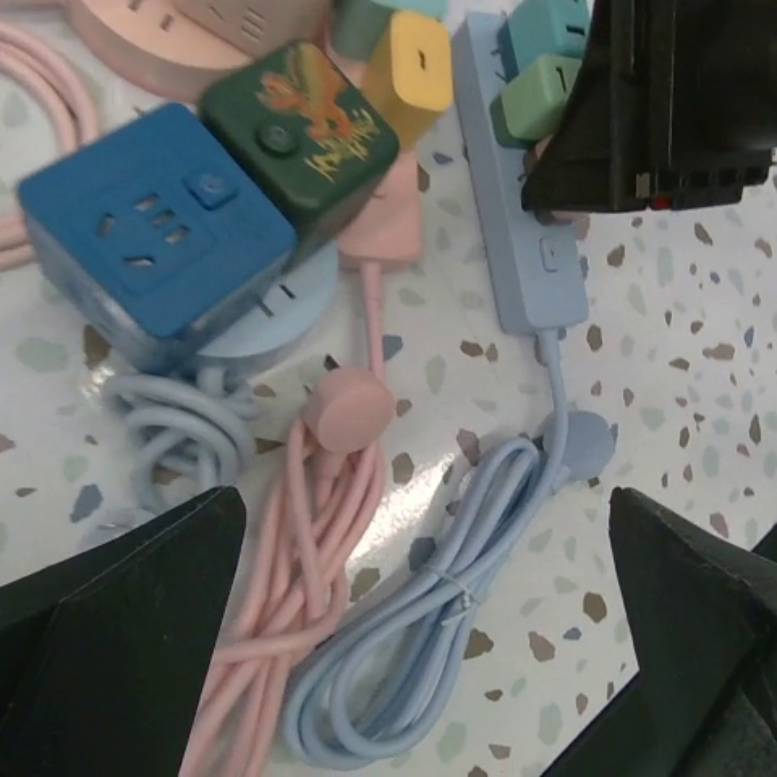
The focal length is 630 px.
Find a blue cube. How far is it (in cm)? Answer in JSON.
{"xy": [151, 230], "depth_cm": 18.7}
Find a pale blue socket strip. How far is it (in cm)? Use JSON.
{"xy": [533, 258], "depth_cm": 33.3}
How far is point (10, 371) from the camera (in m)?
0.246
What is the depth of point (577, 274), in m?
0.345
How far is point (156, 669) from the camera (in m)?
0.104
